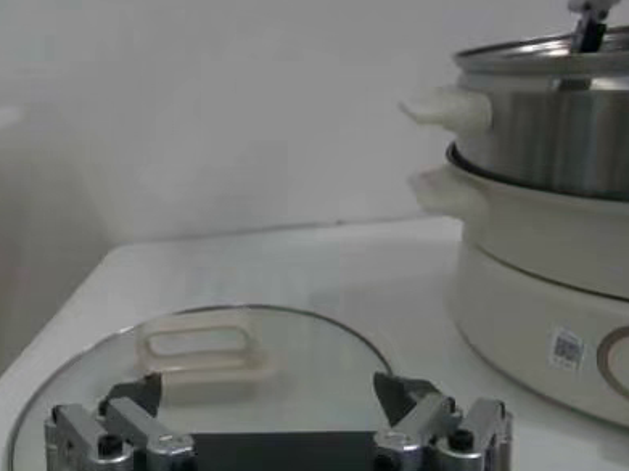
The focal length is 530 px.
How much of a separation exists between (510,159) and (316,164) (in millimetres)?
390

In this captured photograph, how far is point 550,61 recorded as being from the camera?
0.300 meters

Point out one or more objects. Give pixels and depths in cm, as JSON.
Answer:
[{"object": "handle", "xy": [200, 344], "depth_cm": 37.4}]

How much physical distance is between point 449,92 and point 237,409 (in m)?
0.264

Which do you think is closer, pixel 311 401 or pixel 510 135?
pixel 510 135

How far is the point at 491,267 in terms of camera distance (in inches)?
14.88

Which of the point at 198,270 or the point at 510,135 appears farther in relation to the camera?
the point at 198,270

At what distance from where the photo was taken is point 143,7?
0.633 m

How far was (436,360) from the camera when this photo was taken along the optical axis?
1.388 ft

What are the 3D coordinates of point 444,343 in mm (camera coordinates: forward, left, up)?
(445, -104, -88)

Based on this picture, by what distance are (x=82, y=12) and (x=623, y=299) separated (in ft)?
2.091

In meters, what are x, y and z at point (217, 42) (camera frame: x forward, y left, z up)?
(0.652, 0.121, 0.238)

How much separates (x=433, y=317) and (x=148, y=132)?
43.4cm

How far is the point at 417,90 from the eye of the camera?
684 millimetres

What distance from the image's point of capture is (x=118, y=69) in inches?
25.81

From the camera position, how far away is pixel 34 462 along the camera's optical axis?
0.326 meters

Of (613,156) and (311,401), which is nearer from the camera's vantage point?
(613,156)

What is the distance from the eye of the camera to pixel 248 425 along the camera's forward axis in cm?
35.8
